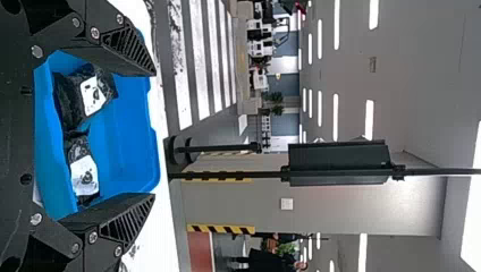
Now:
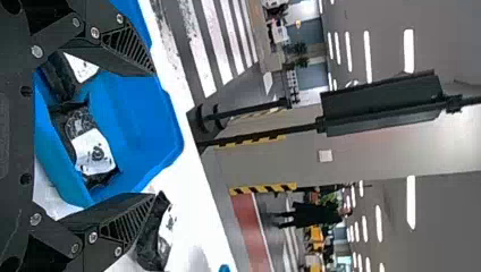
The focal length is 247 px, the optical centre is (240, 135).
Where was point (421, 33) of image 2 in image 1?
[380, 105]
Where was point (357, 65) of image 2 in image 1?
[326, 121]
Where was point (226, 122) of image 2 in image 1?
[195, 157]
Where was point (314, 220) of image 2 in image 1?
[269, 270]
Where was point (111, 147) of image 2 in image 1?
[99, 174]
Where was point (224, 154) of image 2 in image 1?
[189, 189]
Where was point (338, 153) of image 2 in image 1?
[298, 203]
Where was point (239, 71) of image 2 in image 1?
[217, 110]
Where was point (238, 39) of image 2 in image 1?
[221, 79]
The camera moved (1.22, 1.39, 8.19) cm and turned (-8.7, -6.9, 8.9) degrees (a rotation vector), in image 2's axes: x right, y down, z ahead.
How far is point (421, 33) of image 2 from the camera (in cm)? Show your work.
Same point in image 1: (380, 105)
Lens distortion: small
Corrected for the turn = (380, 105) rotated by (8.7, 6.9, -8.9) degrees = (419, 35)
Disparity in x = 419 - 421 = -2 px, too small to triangulate
Depth by eye ≈ 335.4 cm
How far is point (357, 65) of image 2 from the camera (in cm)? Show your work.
Same point in image 1: (326, 121)
Lens distortion: small
Corrected for the turn = (326, 121) rotated by (8.7, 6.9, -8.9) degrees = (357, 64)
Disparity in y = 64 - 65 = -1 px, too small to triangulate
Depth by eye ≈ 698.5 cm
